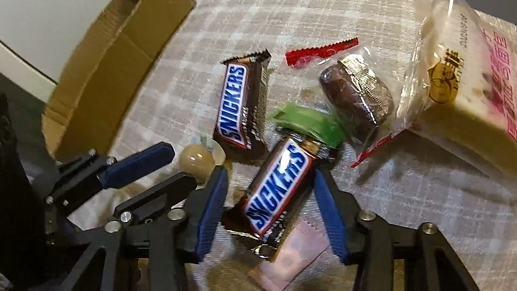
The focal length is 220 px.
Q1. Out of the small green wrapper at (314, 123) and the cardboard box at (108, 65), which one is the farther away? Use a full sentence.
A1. In this photo, of the small green wrapper at (314, 123) and the cardboard box at (108, 65), the more distant one is the cardboard box.

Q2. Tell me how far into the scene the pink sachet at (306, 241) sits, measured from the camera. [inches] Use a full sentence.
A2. Relative to the camera, the pink sachet at (306, 241) sits at a depth of 4.3 in.

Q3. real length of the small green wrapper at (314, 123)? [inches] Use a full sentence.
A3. Measured end to end, the small green wrapper at (314, 123) is approximately 1.7 in.

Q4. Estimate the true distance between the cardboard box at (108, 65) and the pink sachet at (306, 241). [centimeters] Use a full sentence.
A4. The vector from the cardboard box at (108, 65) to the pink sachet at (306, 241) has a length of 22.5 cm.

